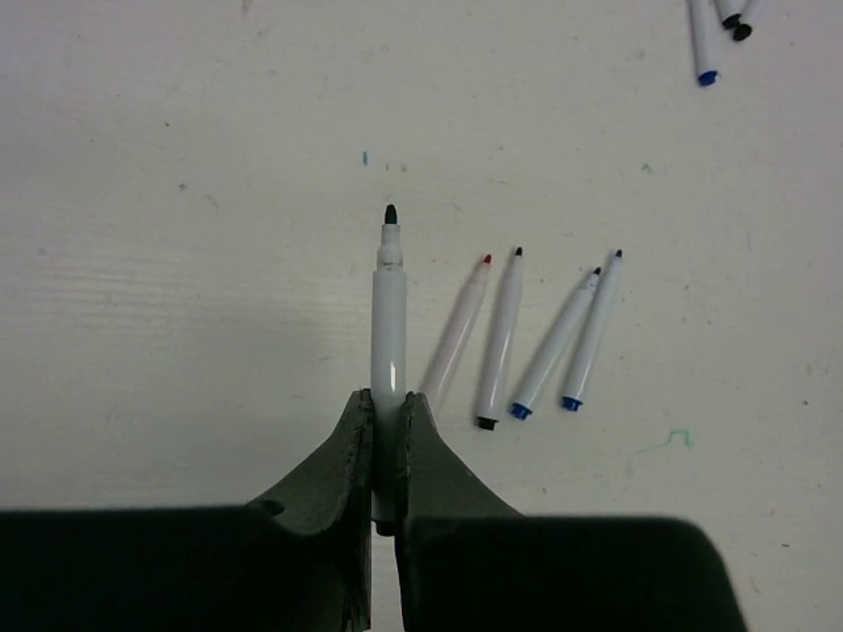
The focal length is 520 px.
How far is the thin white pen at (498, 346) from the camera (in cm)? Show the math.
Physical size: about 8.2 cm
Edge pixels: (486, 428), (512, 257)
Size in the image = sqrt((512 - 486)^2 + (428 - 257)^2) = 173 px
Distance = focal length * physical size / size in the image = 520 * 8.2 / 173 = 24.6 cm
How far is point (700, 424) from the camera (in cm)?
27.6
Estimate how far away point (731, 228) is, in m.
0.298
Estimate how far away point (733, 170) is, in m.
0.304
